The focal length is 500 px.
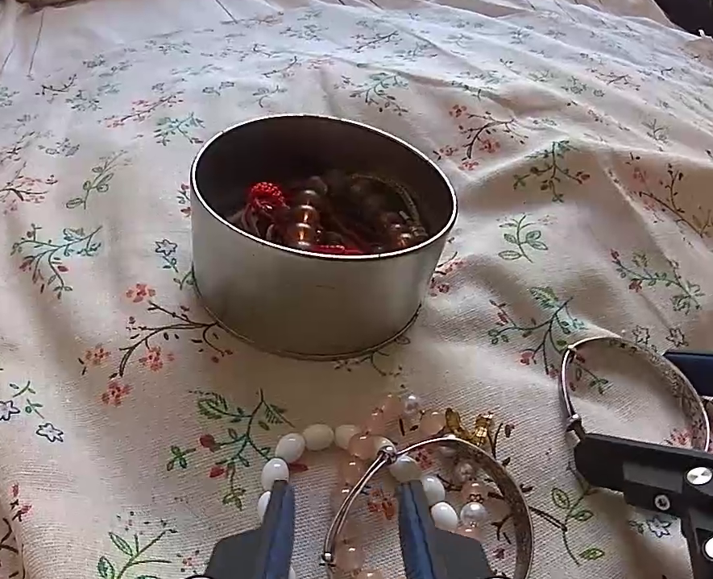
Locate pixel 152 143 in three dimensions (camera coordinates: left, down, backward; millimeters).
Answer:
(111, -85, -254)

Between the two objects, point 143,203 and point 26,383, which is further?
point 143,203

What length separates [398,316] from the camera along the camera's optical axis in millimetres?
182

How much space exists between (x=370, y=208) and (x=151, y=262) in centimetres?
9.6

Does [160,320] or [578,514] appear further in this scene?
[160,320]

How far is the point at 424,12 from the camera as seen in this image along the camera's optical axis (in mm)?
523

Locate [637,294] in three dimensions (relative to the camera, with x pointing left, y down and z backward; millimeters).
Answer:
(-132, -2, -208)

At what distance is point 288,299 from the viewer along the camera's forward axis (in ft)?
0.523

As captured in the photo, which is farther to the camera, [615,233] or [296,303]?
[615,233]

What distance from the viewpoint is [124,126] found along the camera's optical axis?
0.900 ft

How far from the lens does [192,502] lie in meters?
0.129

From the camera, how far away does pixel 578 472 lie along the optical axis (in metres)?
0.141

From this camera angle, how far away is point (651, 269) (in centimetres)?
21.4

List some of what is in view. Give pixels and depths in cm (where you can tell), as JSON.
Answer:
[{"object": "round metal tin", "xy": [312, 306], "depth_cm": 16.1}, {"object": "wider silver bangle", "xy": [515, 515]}, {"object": "white bead bracelet", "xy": [292, 445]}]

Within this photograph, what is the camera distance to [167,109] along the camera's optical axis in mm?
287

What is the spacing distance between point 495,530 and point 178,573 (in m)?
0.091

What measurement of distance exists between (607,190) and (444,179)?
106 mm

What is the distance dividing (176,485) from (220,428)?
0.074 ft
